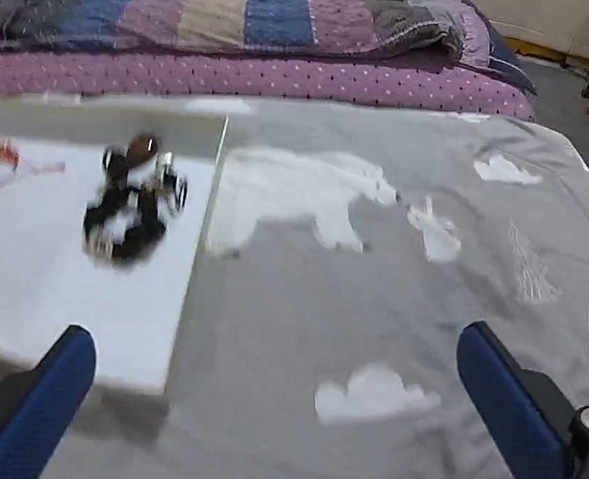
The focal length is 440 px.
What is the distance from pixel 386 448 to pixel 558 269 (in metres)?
0.223

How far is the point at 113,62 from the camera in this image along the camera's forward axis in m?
0.920

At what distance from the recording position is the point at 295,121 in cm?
41.8

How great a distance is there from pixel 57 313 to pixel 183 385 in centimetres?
10.4

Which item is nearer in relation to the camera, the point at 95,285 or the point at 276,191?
the point at 95,285

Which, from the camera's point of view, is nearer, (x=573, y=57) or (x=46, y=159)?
(x=46, y=159)

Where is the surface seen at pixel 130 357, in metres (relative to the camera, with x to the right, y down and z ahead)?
(-0.104, 0.077, 0.265)

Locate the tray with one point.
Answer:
[187,253]

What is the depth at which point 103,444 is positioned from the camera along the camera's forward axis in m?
0.228

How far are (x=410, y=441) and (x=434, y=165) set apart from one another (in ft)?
0.832

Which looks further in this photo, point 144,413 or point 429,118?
point 429,118

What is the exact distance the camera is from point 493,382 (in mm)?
94

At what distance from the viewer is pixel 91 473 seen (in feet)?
0.708

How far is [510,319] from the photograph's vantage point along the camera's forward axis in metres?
0.310

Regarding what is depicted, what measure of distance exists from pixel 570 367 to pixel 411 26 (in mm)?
904

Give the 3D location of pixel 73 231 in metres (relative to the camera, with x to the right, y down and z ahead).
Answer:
(-0.171, -0.003, 0.314)

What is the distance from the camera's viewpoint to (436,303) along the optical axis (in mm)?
314

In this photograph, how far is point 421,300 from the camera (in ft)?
1.032
